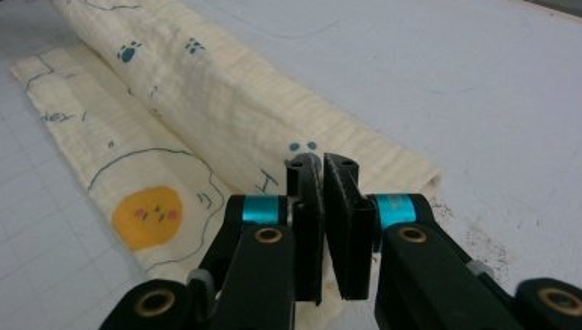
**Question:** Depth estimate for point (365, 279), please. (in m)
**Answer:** Approx. 0.078 m

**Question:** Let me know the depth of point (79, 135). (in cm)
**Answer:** Approx. 20.1 cm

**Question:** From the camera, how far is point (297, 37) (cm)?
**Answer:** Approx. 28.7 cm

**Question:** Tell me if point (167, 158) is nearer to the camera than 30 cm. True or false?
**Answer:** True

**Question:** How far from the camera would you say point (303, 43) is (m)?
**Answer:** Approx. 0.279 m

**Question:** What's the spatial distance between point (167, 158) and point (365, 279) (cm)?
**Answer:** Approx. 14.6 cm

